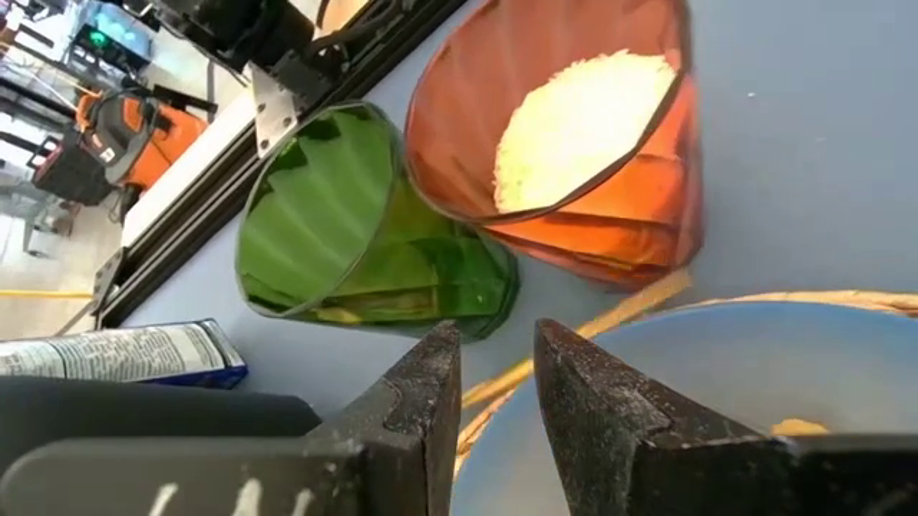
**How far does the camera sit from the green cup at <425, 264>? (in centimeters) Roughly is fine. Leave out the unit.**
17

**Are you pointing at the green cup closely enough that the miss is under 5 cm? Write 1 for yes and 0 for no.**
1

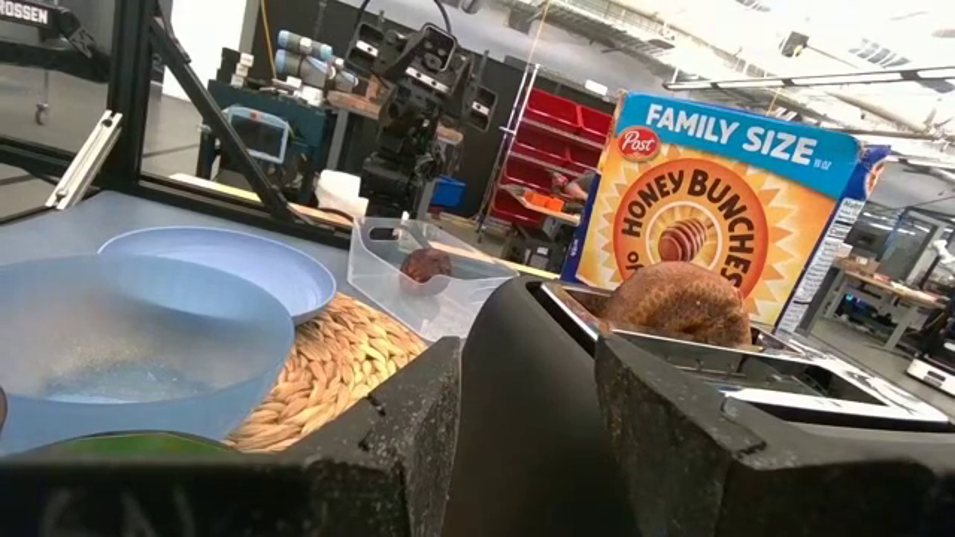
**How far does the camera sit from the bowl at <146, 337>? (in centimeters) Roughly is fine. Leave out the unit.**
33

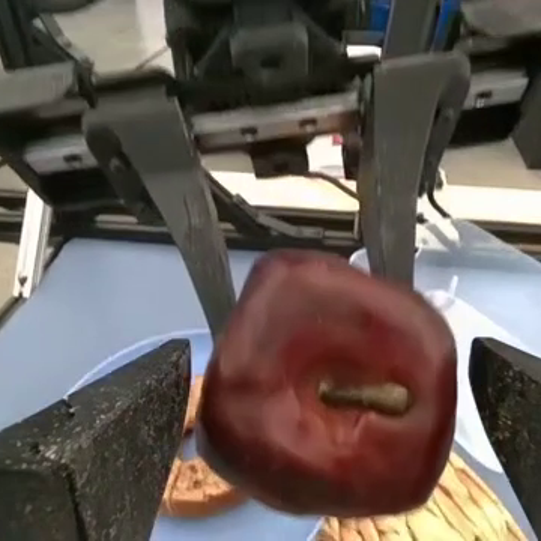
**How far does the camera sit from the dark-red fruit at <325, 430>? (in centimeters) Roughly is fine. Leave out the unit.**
9

